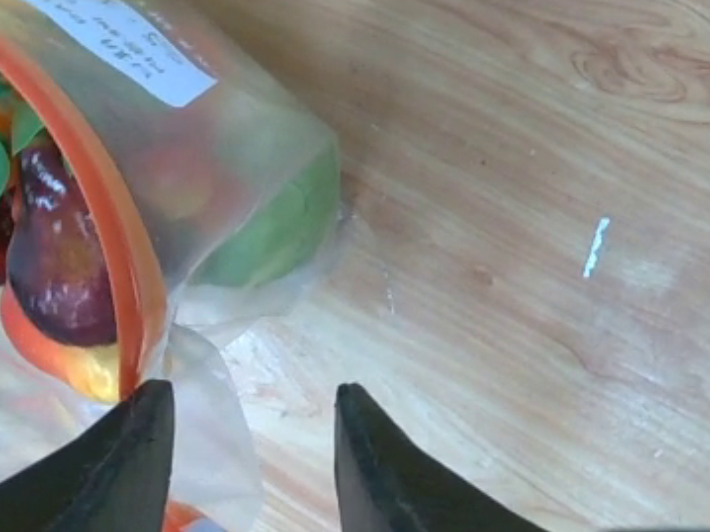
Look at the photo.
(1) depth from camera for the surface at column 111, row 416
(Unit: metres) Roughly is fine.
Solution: 0.12
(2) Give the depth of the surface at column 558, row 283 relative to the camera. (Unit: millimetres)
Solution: 335
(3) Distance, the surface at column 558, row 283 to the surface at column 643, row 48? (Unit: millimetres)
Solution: 99
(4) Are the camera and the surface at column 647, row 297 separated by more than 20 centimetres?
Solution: Yes.
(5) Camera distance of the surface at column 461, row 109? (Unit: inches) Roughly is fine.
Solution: 13
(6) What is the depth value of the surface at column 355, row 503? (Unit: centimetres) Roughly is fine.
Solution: 11
